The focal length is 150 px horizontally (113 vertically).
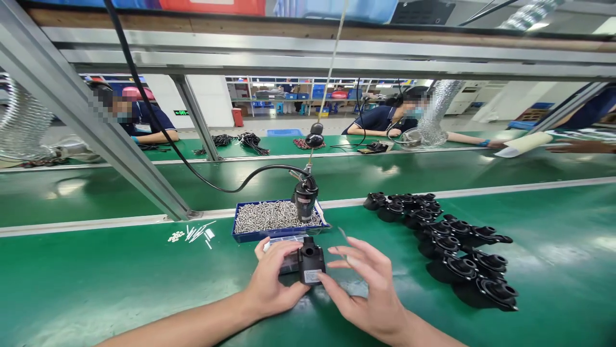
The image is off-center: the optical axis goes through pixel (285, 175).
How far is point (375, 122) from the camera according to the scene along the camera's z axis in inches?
47.54

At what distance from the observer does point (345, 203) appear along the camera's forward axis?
0.521 m

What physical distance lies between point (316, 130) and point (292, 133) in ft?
5.093

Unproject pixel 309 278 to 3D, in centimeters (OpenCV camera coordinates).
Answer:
(3.8, 21.9, 24.1)

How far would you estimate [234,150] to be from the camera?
1.066 metres

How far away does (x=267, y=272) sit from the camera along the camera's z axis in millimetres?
242

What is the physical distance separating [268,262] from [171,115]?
4.917m

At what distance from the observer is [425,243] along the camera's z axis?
369mm

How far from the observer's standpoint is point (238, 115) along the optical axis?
12.815 ft

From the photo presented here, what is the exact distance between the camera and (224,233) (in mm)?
415

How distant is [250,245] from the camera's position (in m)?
0.388

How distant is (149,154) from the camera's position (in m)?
0.939

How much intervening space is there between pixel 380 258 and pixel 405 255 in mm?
267

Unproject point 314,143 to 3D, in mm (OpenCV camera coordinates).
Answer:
(34, -50, 178)

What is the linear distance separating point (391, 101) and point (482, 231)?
1311 millimetres

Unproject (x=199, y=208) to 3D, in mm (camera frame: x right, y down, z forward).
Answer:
(-486, 246, 850)
